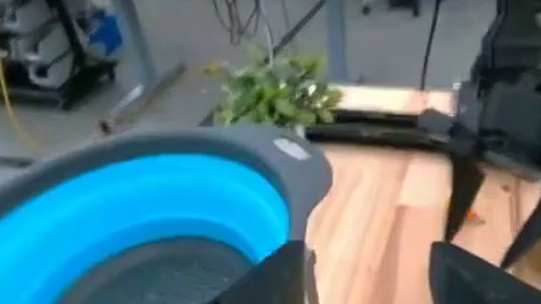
For this image, is the spot at (487, 213) less than 80 centimetres away from the camera?
=> Yep
Distance to the spot at (384, 6) exceeds distance to the spot at (450, 68) by how much?
=> 99 centimetres more distance.
I want to know how far the spot at (534, 102) is from the camera.
=> 31 centimetres from the camera.
Which is the closer of the two, the spot at (120, 168) or the spot at (35, 43)?
=> The spot at (120, 168) is in front.
depth from camera for the spot at (368, 6)
=> It's 371 centimetres away.
